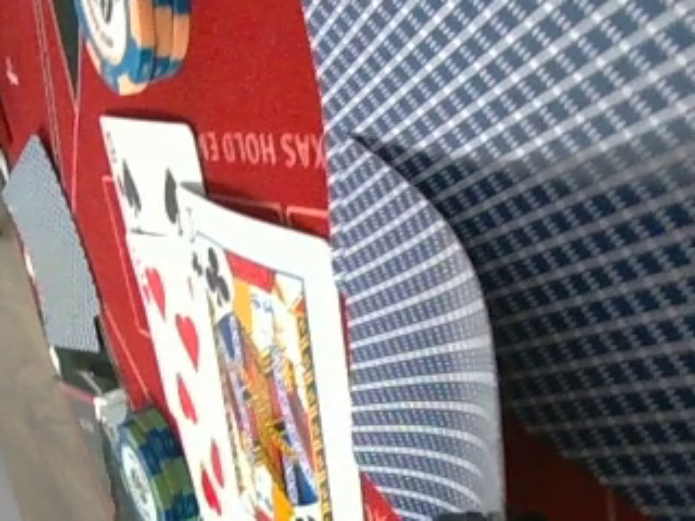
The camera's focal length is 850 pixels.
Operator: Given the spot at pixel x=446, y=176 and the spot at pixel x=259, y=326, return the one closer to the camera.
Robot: The spot at pixel x=446, y=176
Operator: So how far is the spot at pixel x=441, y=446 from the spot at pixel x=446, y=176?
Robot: Approx. 0.039 m
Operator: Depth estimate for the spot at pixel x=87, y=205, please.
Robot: Approx. 0.269 m
